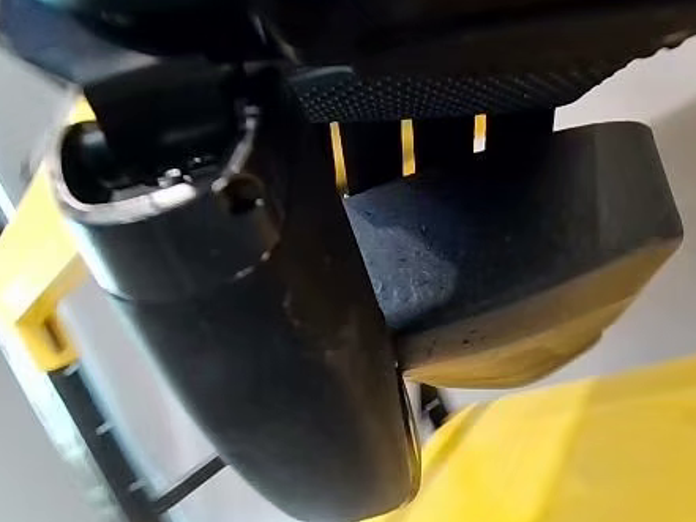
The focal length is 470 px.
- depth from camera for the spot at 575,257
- Around 0.078 m.
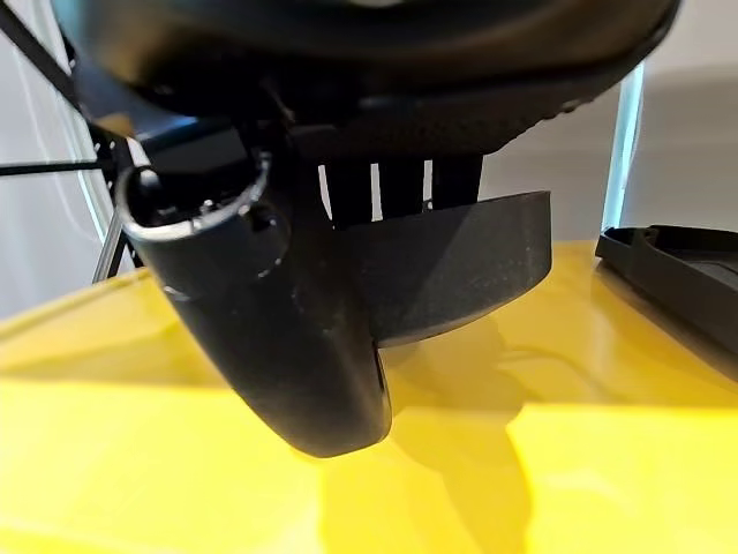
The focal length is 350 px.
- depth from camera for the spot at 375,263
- Around 0.077 m.
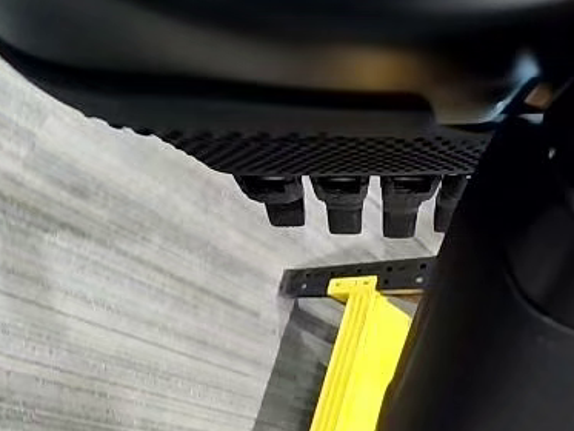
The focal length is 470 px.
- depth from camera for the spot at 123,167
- Around 0.701 m.
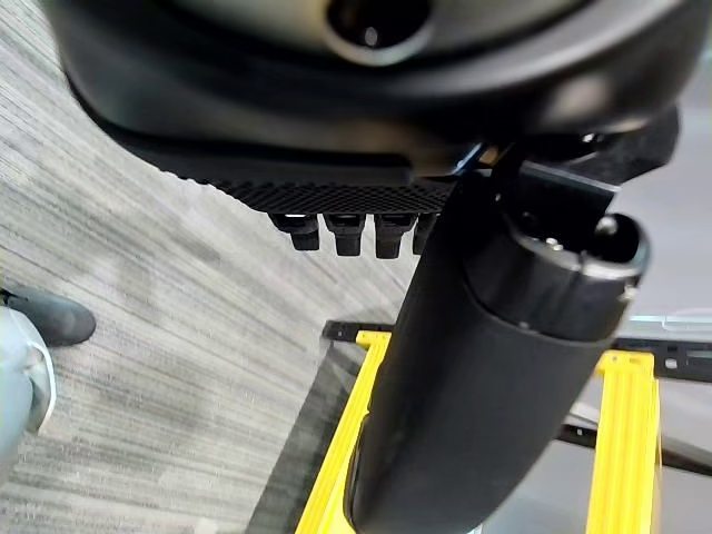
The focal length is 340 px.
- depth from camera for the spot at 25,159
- Around 0.483 m.
